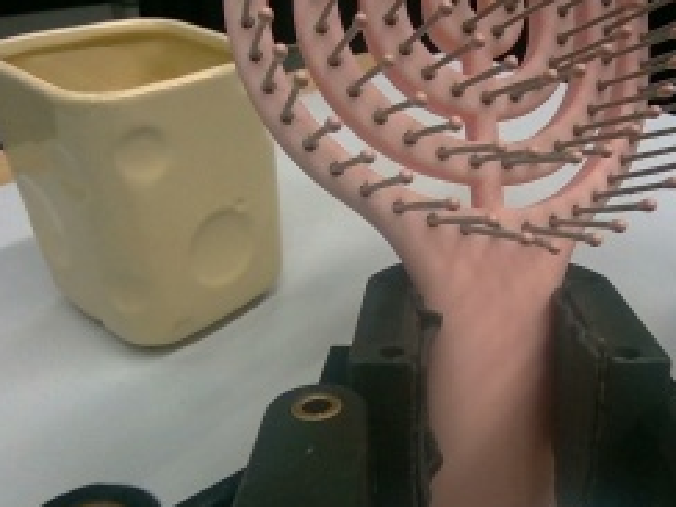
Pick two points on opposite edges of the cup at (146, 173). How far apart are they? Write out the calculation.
Physical size ≈ 13.0 cm
Edges: (92, 27), (205, 328)
Size in the image = √((205 - 92)² + (328 - 27)²) = 322 px
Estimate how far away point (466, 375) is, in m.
0.09
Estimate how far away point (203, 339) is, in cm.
25.9
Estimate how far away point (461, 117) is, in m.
0.09
